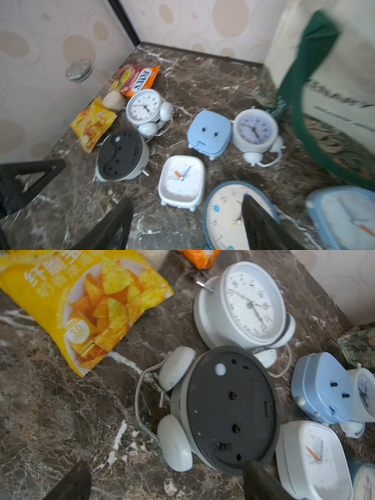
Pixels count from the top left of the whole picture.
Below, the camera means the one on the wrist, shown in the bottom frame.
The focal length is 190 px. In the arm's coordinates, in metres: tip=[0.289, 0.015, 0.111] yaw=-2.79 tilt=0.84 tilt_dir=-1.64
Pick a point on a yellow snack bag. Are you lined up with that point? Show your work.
Yellow snack bag: pixel (64, 283)
Going straight down, the gripper lands at: (122, 447)
Gap right in the picture: about -0.066 m
Gap up in the picture: about 0.132 m
Picture right, in the arm's axes = (cos(yaw), sin(yaw)) = (cos(-2.79), sin(-2.79)) = (-0.939, -0.344)
Picture up, in the arm's axes = (-sin(yaw), cos(yaw)) = (0.344, -0.939)
Move = gap right * picture right + gap up * picture up = -0.066 * (-0.939, -0.344) + 0.132 * (0.344, -0.939) = (0.107, -0.101) m
Goal = tip + move = (0.289, 0.015) + (0.107, -0.101) = (0.396, -0.086) m
Distance to move = sqrt(0.107^2 + (-0.101)^2) = 0.147 m
Lined up (within 0.02 m)? 0.147 >= 0.02, so no
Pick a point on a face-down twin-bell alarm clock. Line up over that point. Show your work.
Face-down twin-bell alarm clock: pixel (229, 410)
Going straight down, the gripper lands at: (122, 447)
Gap right in the picture: about 0.090 m
Gap up in the picture: about 0.033 m
Picture right, in the arm's axes = (cos(yaw), sin(yaw)) = (cos(-2.79), sin(-2.79)) = (-0.939, -0.344)
Picture up, in the arm's axes = (-sin(yaw), cos(yaw)) = (0.344, -0.939)
Move = gap right * picture right + gap up * picture up = 0.090 * (-0.939, -0.344) + 0.033 * (0.344, -0.939) = (-0.073, -0.062) m
Goal = tip + move = (0.289, 0.015) + (-0.073, -0.062) = (0.216, -0.047) m
Distance to move = sqrt((-0.073)^2 + (-0.062)^2) = 0.096 m
Lined up before the move (within 0.02 m)? 0.096 >= 0.02, so no
